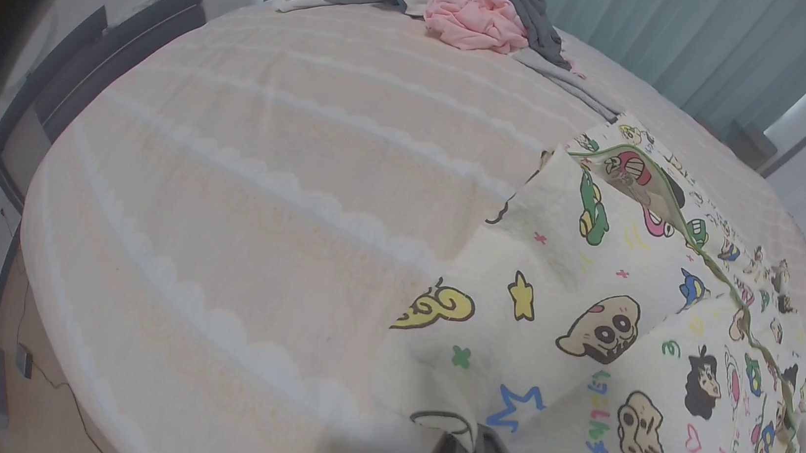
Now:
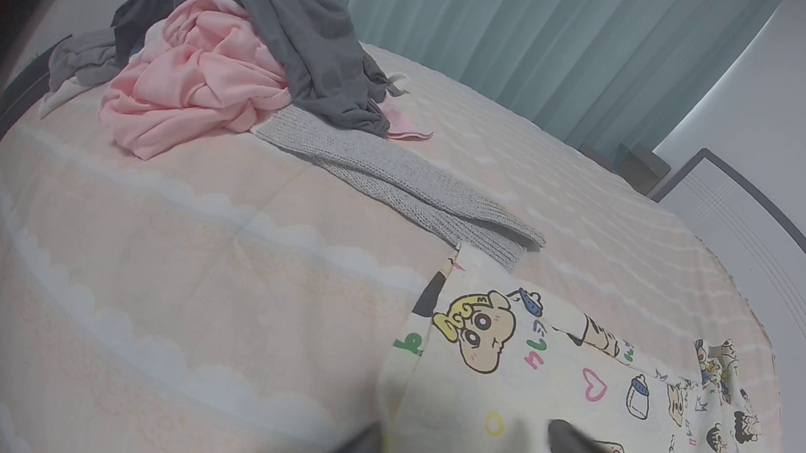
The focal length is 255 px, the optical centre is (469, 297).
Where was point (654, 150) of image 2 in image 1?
[765, 132]
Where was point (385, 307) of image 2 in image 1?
[589, 121]
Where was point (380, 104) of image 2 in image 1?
[559, 56]
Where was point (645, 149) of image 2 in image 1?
[756, 129]
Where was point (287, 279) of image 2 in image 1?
[557, 103]
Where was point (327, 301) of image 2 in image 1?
[571, 112]
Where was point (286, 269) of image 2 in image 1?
[556, 100]
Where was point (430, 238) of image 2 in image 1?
[598, 113]
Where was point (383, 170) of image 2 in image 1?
[577, 84]
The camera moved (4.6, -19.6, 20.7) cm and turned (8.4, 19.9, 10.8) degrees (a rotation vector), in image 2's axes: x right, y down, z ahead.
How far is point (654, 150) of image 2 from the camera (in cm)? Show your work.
Match in image 1: (765, 132)
Lens distortion: too large to triangulate
Depth ≈ 115.3 cm
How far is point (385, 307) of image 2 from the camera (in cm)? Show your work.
Match in image 1: (589, 121)
Lens distortion: too large to triangulate
Depth ≈ 11.3 cm
